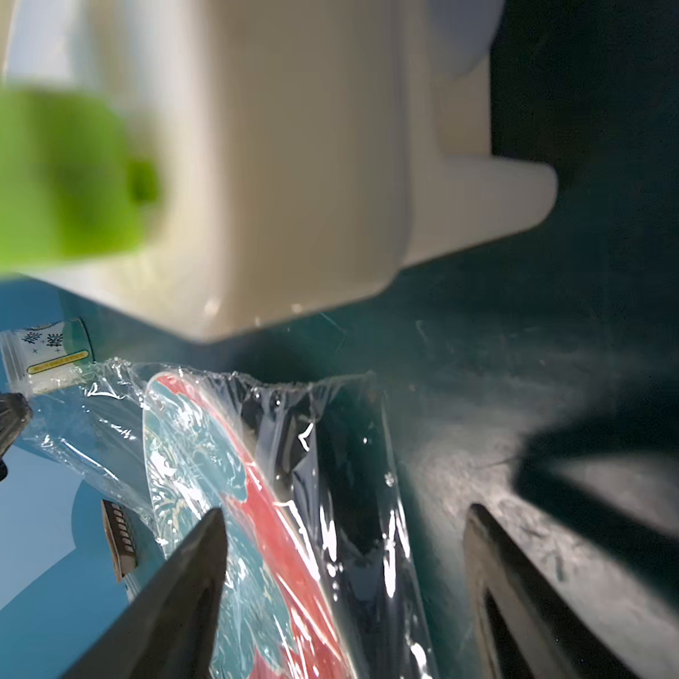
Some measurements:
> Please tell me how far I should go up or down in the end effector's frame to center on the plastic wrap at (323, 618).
Move the gripper 50 mm down.
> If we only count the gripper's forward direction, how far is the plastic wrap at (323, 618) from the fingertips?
10 mm ahead.
